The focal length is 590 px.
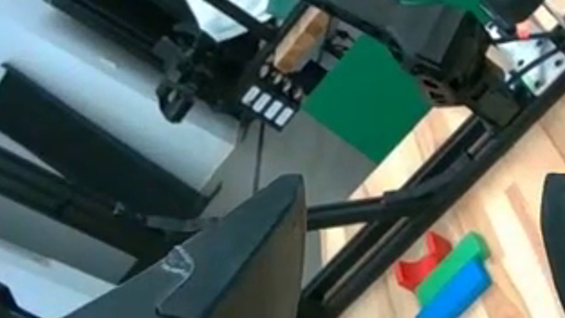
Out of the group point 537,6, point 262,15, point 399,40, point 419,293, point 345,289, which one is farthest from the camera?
point 262,15

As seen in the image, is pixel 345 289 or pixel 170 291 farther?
pixel 345 289

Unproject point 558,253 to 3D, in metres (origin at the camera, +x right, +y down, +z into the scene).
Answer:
(0.047, 0.016, 0.094)

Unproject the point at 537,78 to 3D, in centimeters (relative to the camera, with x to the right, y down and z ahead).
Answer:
(26.7, -8.3, 57.8)

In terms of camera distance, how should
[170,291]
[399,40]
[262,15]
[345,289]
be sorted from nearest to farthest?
[170,291] < [399,40] < [345,289] < [262,15]

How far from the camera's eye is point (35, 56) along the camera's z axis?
417.9 cm

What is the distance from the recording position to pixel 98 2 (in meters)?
4.15

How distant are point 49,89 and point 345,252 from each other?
3.89m

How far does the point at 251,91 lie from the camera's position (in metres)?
1.86

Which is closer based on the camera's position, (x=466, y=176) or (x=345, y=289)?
(x=466, y=176)

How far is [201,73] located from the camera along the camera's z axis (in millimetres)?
1834

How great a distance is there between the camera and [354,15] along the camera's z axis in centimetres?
56.1

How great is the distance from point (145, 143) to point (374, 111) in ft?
10.10

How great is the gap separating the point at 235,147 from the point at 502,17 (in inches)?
169.65

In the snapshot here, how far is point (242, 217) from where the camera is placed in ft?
0.29

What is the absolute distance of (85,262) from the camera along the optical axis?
439.7cm

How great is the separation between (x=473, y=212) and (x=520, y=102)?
12.8 cm

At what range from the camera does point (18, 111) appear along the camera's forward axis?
422.4cm

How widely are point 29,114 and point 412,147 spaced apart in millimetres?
3922

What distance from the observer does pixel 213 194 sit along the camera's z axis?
4.61 meters

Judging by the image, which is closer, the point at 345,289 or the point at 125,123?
the point at 345,289

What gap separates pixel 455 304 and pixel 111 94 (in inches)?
160.26

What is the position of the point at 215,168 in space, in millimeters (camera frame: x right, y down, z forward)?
(-481, 64, 4611)
